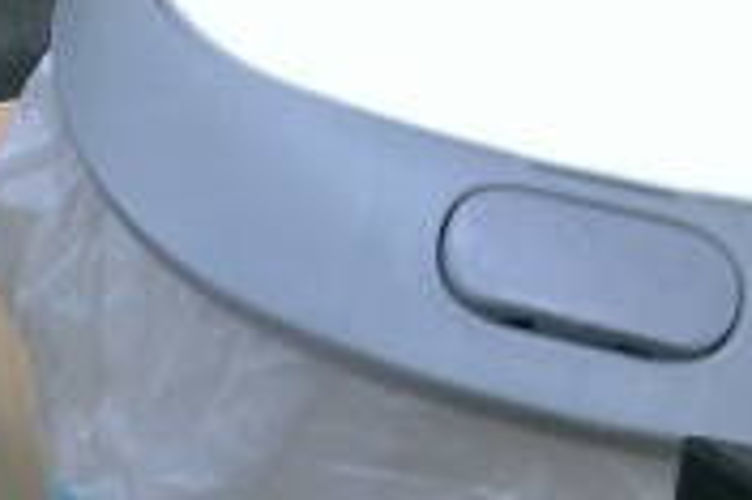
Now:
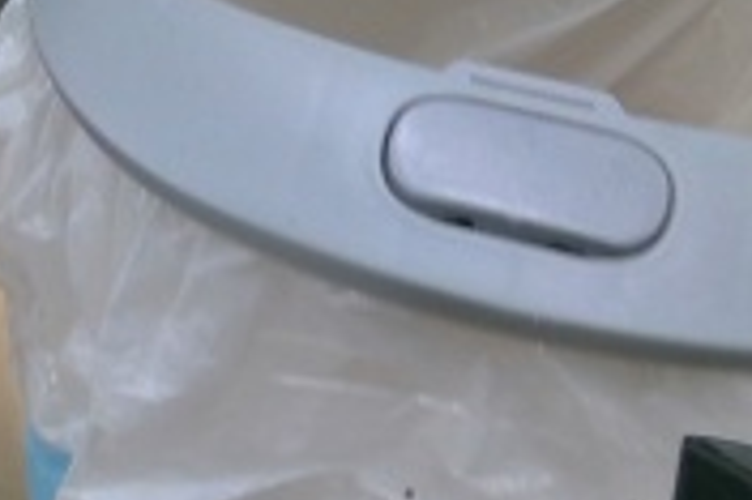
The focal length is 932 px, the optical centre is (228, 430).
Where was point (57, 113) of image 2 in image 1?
[90, 198]
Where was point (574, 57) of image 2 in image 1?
hidden
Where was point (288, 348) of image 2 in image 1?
[336, 440]
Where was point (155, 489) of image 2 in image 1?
out of view
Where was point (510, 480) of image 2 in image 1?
out of view
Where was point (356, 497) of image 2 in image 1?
out of view
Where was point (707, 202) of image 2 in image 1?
out of view
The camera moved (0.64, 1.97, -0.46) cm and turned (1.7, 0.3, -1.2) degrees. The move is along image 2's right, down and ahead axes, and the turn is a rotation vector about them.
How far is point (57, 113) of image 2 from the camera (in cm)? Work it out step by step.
Match in image 1: (90, 198)
Lens distortion: small
Without the rotation = (90, 198) rotated by (-1.7, -0.3, 1.2) degrees = (91, 224)
Disparity in y = 224 - 113 = 111 px
Pixels from centre = 224 - 430 = -206 px
Depth = (focal length * move down - pixels from centre * move ahead) / disparity = (932 * 1.97 - (-206) * (-0.46)) / 111 = (1836.04 - 94.76) / 111 = 1741.28 / 111 = 15.7 cm
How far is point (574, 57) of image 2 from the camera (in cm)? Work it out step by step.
Match in image 1: hidden, so can't triangulate
Depth by eye ~ 28.4 cm
